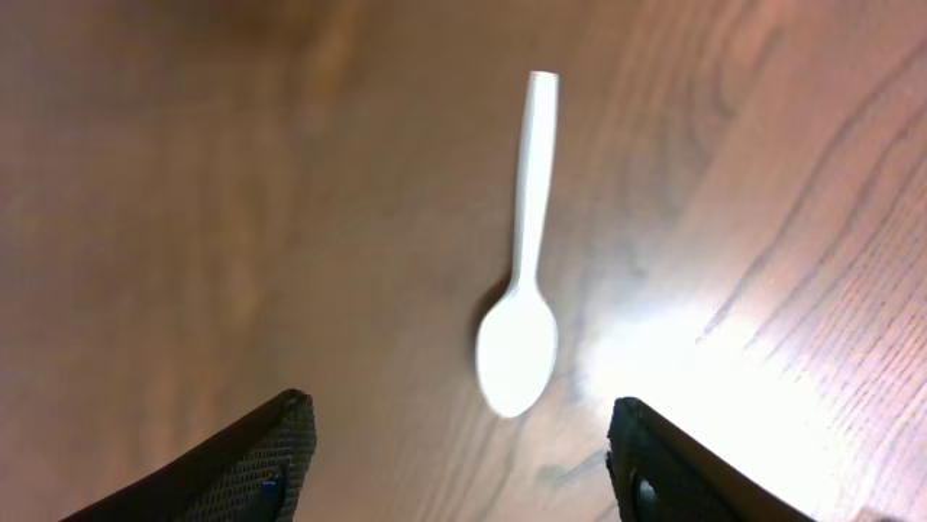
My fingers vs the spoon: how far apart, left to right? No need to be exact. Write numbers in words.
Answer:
right twenty-nine millimetres
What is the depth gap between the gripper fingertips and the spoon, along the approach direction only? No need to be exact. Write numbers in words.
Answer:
one hundred thirty-three millimetres
